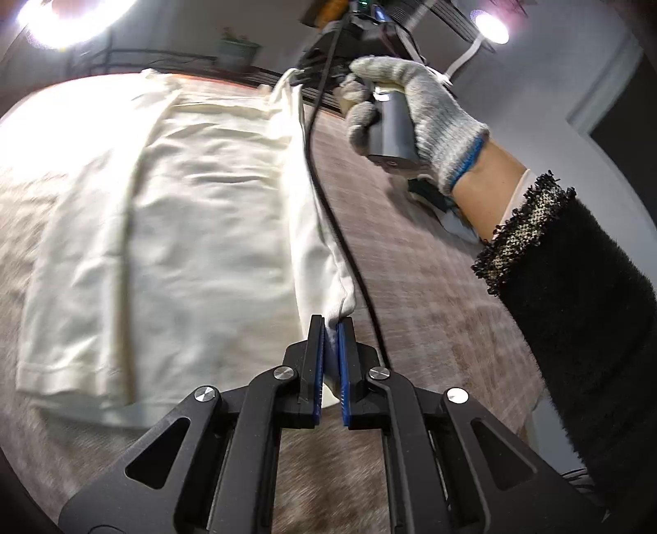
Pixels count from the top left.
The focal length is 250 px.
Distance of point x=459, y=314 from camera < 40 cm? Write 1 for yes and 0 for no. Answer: 1
